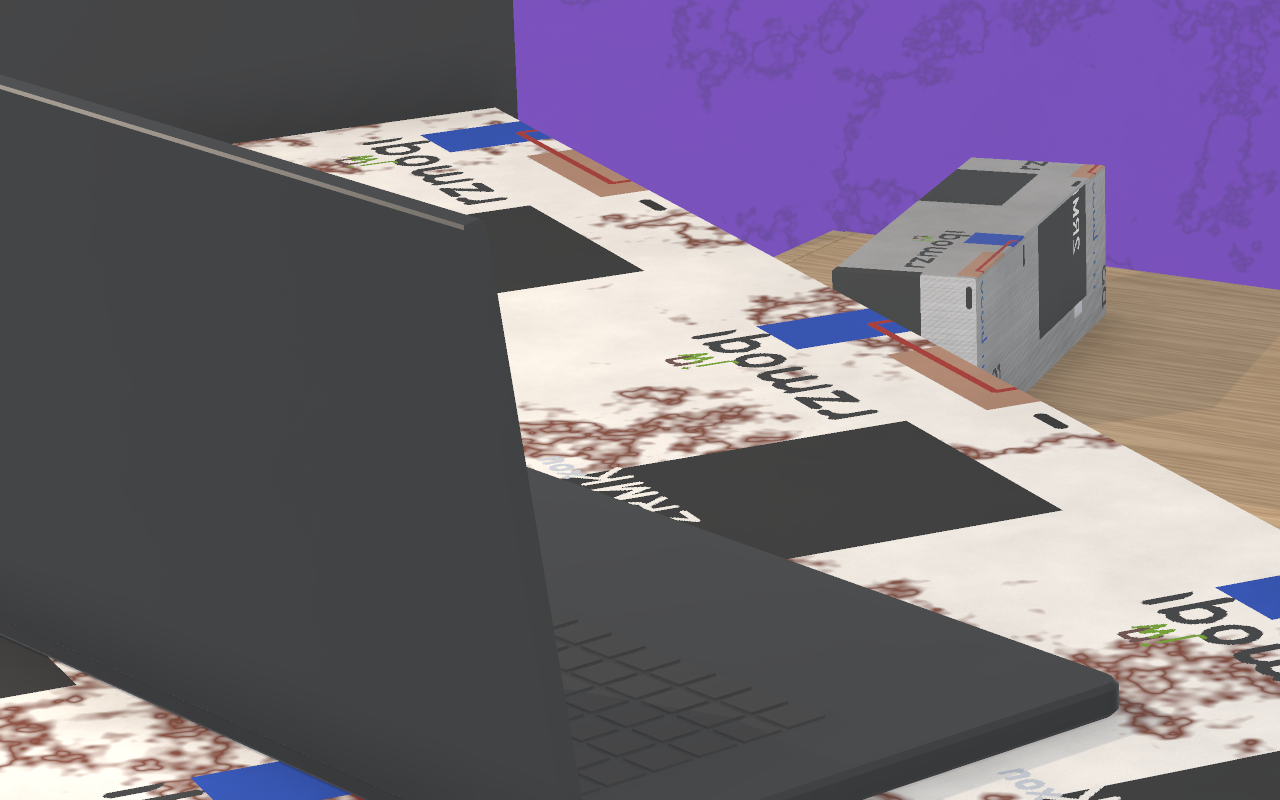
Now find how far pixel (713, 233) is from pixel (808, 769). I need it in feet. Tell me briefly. About 2 ft.
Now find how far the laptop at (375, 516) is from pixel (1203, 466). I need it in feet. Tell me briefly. About 3 ft.
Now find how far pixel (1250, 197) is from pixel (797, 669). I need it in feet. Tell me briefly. About 8 ft.
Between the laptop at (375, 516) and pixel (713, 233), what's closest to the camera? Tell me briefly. The laptop at (375, 516) is closer to the camera.
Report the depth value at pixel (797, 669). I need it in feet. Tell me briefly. Around 6 ft.
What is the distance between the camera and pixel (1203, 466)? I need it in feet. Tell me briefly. Roughly 8 ft.
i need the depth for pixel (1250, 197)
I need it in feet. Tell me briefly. Pixel (1250, 197) sits about 14 ft away.
